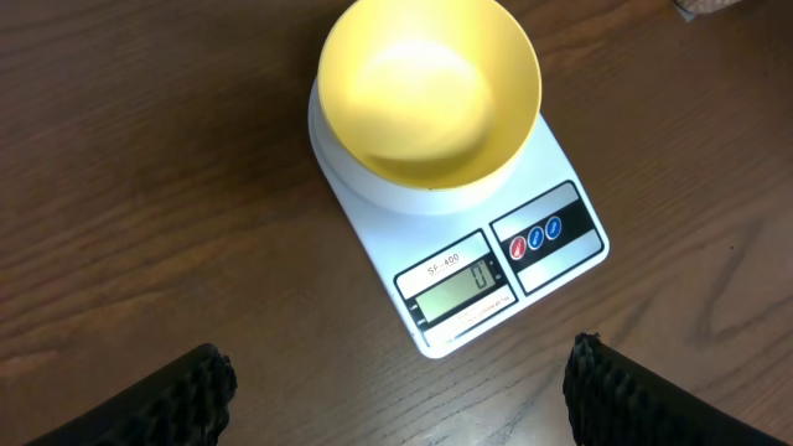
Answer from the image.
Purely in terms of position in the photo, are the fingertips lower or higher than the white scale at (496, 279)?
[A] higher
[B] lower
B
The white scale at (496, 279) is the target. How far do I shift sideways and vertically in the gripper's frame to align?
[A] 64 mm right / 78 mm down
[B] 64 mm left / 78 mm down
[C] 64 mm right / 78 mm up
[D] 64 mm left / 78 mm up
A
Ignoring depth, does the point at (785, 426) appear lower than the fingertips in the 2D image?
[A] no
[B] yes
B
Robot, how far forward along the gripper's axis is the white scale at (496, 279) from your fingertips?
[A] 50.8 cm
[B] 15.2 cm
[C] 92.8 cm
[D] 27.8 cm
B
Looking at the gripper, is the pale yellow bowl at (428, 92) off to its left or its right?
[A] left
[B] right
B
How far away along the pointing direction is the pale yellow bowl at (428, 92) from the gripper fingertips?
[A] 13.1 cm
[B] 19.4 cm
B
